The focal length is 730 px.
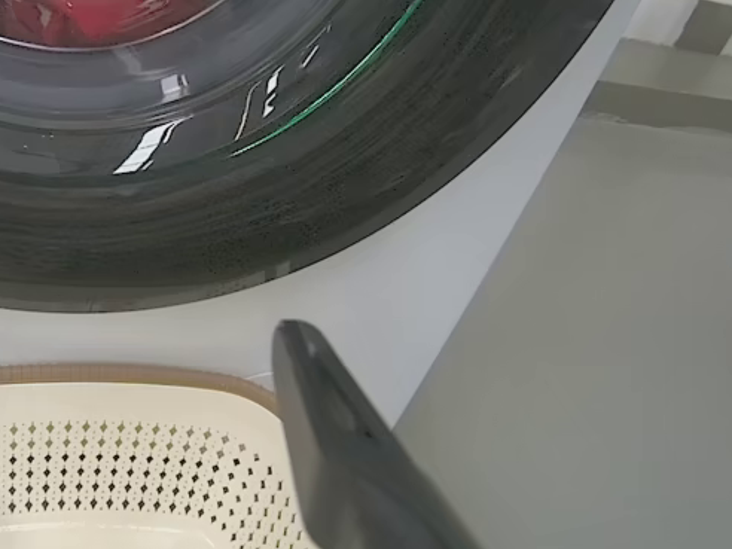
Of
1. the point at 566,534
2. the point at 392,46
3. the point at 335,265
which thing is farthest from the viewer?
the point at 566,534

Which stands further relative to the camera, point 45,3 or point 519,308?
point 519,308

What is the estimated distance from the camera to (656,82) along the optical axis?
1.376m

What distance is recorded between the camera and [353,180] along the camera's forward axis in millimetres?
354

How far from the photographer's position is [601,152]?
1.233 metres

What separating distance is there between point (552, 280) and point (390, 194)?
0.601 metres

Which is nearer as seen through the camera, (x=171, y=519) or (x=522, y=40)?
(x=522, y=40)

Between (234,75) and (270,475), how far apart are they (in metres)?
0.263

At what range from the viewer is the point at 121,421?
46.7cm

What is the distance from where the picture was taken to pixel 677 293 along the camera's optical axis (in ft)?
3.267

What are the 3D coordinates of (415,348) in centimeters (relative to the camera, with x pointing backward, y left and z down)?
(-52.9, -3.0, 5.1)

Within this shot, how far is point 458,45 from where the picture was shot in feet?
1.061

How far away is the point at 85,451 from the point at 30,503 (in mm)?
59

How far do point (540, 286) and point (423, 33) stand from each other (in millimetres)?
627

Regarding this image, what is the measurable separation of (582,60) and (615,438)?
1.509ft

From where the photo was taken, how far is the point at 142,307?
14.80 inches

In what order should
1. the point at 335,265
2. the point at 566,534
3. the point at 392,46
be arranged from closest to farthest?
the point at 392,46 → the point at 335,265 → the point at 566,534

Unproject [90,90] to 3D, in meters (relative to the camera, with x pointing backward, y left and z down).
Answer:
(-0.345, 0.138, -0.094)

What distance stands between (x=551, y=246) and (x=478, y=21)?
2.286 feet

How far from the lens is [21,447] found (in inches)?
17.70

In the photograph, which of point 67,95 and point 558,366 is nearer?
point 67,95

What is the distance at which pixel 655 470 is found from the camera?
0.750 meters

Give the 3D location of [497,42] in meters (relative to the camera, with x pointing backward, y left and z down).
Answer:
(-0.326, -0.054, -0.098)
